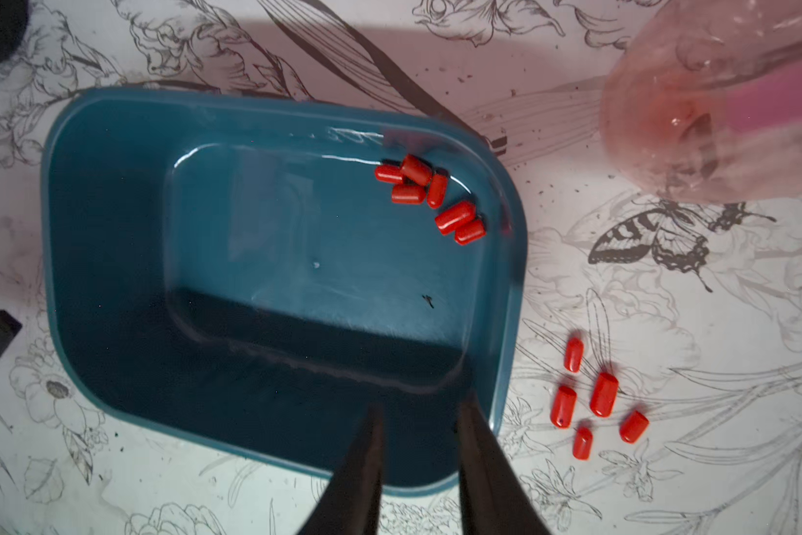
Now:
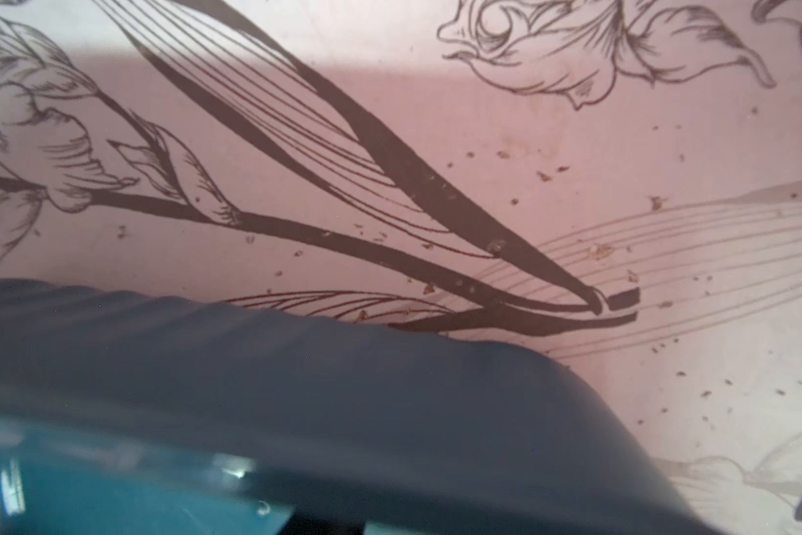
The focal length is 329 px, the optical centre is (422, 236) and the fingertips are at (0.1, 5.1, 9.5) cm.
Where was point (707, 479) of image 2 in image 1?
[543, 240]
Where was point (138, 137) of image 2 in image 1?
[268, 62]
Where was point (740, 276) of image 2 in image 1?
[554, 129]
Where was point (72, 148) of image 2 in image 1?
[235, 68]
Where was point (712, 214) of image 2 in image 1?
[539, 97]
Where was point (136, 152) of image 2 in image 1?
[266, 70]
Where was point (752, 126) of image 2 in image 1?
[555, 54]
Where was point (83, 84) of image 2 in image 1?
[244, 36]
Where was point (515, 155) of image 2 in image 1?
[447, 70]
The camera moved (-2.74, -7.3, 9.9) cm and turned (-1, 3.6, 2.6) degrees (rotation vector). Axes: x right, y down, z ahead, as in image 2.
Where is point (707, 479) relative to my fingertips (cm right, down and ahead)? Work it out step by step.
In image 1: (543, 240)
Lens distortion: small
With the camera's turn undone = (543, 240) rotated by (1, -3.6, -2.6) degrees = (520, 229)
Parallax in y = 229 − 479 = -250 px
Pixels from centre = 229 − 236 = -7 px
Depth = (focal length × move down − pixels from centre × move ahead) ÷ parallax = (329 × (-7.3) − (-7) × 9.9) ÷ (-250) = (-2401.7 − (-69.3)) ÷ (-250) = -2332.4 ÷ (-250) = 9.3 cm
Right of the camera ≈ 8.1 cm
Down from the camera ≈ 6.4 cm
Offset = (right, down, depth) − fingertips = (8.1, 6.4, 9.3) − (0.1, 5.1, 9.5) = (8.0, 1.3, -0.2) cm
Would the fingertips close on that exact spot? no
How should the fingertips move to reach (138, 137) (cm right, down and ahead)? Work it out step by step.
In image 1: (268, 62)
Lens distortion: small
With the camera's turn undone = (268, 62) rotated by (1, -3.6, -2.6) degrees = (232, 57)
Parallax in x = 232 − 138 = 94 px
Pixels from centre = 232 − 422 = -190 px
Depth = (focal length × move right − pixels from centre × move ahead) ÷ parallax = (329 × (-2.74) − (-190) × 9.9) ÷ 94 = (-901.46 − (-1881)) ÷ 94 = 979.54 ÷ 94 = 10.4 cm
Right of the camera ≈ -9.0 cm
Down from the camera ≈ -2.9 cm
Offset = (right, down, depth) − fingertips = (-9.0, -2.9, 10.4) − (0.1, 5.1, 9.5) = (-9.1, -8.0, 0.9) cm
Would the fingertips close on that exact spot? no
